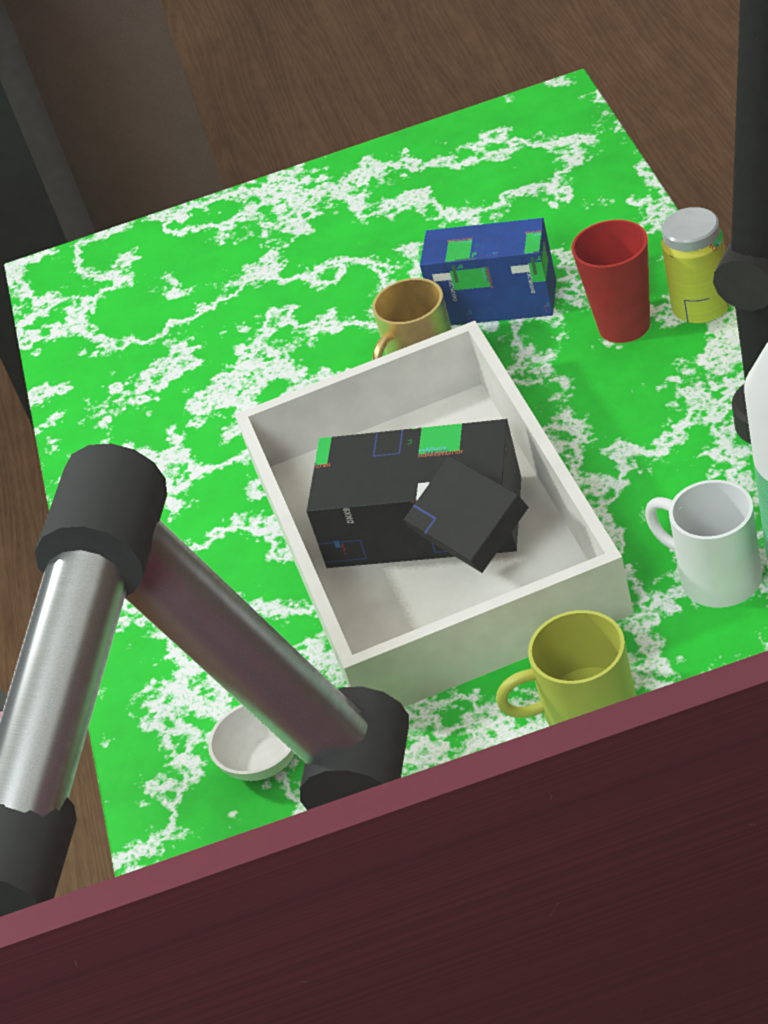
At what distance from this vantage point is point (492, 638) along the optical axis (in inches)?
68.23

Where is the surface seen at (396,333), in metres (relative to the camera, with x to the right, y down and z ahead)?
(0.013, -0.182, 2.014)

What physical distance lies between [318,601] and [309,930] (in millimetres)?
684

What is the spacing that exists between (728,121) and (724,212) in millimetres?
252

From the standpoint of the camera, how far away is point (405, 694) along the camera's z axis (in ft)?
5.72

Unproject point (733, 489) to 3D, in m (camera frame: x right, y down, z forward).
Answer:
(0.307, -0.020, 1.736)

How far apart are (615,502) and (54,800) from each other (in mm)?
754

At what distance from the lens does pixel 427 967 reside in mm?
1146

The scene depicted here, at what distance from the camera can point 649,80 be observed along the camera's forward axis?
345.5 centimetres

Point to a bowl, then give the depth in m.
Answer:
(246, 747), 1.755 m

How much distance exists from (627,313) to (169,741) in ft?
2.10

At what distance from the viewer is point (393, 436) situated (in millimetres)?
1888

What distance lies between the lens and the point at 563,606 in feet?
5.69

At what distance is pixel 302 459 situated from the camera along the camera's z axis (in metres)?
2.02

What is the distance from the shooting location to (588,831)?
110.1 centimetres

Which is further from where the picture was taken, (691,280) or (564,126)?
(564,126)

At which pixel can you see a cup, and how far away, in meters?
(615, 277), 1.967 meters

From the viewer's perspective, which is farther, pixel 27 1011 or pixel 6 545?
pixel 6 545

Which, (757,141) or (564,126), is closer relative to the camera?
(757,141)
